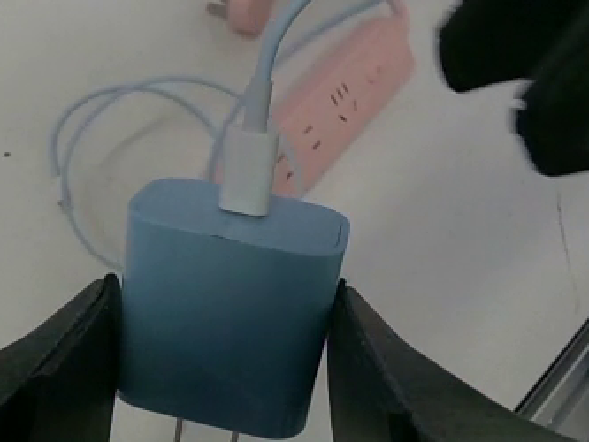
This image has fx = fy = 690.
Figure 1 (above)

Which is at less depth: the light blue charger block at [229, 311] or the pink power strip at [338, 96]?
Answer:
The nearer one is the light blue charger block.
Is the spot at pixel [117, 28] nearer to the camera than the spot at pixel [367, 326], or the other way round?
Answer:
That's the spot at pixel [367, 326].
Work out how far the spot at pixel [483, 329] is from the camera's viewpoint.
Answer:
Roughly 476 mm.
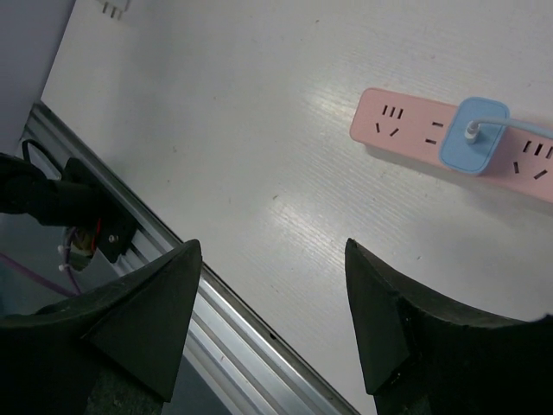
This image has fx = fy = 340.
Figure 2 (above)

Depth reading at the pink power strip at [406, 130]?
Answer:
Somewhere near 255 mm.
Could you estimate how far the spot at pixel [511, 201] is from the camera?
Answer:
Depth: 241 mm.
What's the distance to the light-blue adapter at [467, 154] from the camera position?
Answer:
The depth is 195 mm.
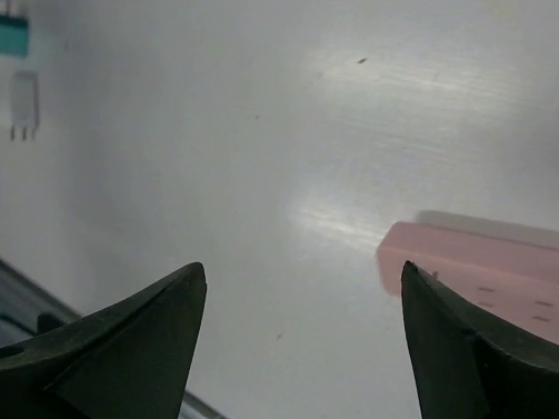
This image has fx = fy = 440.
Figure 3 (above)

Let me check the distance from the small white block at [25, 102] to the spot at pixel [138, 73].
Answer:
Roughly 197 mm.
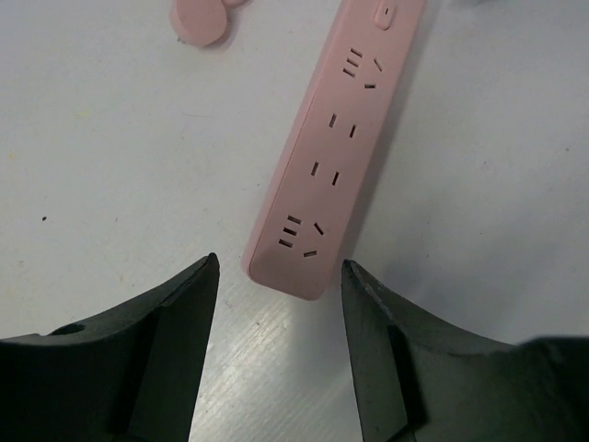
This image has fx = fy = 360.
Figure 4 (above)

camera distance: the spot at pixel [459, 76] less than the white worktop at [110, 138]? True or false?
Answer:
true
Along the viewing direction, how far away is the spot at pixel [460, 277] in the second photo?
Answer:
Depth: 253 mm.
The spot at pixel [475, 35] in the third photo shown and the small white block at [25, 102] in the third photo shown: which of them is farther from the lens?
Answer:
The small white block at [25, 102] in the third photo shown is further.
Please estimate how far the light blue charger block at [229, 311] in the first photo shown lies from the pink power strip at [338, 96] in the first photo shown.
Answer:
Straight line: 338 mm.
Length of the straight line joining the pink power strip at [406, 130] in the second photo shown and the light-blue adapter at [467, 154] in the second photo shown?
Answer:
My estimate is 67 mm.
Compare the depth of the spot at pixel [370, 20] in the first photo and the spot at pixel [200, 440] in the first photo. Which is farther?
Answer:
I'd go with the spot at pixel [370, 20] in the first photo.
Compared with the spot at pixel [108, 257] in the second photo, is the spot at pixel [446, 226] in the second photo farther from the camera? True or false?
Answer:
false
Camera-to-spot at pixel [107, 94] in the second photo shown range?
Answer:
Maybe 517 mm.
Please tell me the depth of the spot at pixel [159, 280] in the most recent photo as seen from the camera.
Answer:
It's roughly 234 mm from the lens.
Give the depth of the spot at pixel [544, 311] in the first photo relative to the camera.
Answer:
496 mm from the camera.
